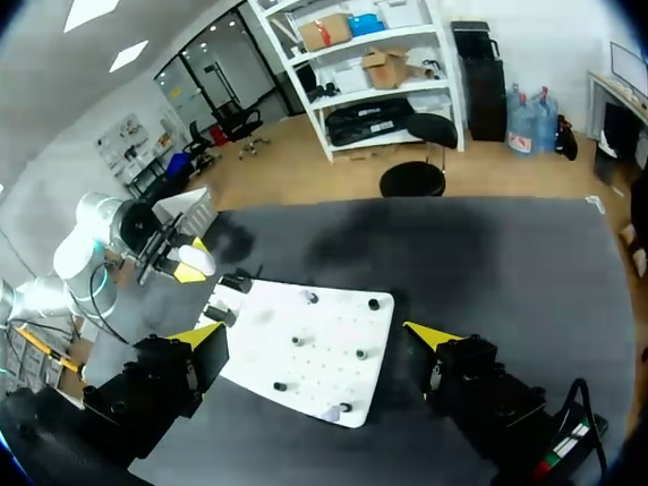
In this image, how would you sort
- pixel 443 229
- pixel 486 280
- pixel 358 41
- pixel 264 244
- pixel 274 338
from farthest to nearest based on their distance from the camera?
1. pixel 358 41
2. pixel 264 244
3. pixel 443 229
4. pixel 274 338
5. pixel 486 280

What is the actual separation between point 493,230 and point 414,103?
178.7 centimetres

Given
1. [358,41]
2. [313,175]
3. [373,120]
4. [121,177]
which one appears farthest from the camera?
[121,177]

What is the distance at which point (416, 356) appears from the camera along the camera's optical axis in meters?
0.09

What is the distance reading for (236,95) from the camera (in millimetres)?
3565

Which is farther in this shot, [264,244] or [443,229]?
[264,244]

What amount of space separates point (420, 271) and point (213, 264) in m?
0.27

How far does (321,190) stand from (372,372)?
5.708ft

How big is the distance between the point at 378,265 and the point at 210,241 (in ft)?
1.31

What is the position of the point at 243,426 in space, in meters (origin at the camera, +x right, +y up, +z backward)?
(-0.100, -0.228, -0.220)

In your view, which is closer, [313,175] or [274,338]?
[274,338]

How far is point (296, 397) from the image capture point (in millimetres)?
227

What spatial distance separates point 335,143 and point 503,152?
1436mm

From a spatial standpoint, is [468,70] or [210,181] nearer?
[468,70]

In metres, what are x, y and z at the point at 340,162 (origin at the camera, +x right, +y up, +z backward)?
(0.147, 0.718, -2.059)

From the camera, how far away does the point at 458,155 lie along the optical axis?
1566 mm

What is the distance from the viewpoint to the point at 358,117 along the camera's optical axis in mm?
1809

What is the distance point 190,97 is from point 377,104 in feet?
12.41

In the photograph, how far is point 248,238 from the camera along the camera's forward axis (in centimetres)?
46.9

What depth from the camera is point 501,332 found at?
0.19 metres

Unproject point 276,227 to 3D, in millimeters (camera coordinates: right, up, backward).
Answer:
(-91, 31, -457)

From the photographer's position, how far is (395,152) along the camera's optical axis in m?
1.87

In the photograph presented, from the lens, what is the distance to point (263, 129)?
385.0 centimetres
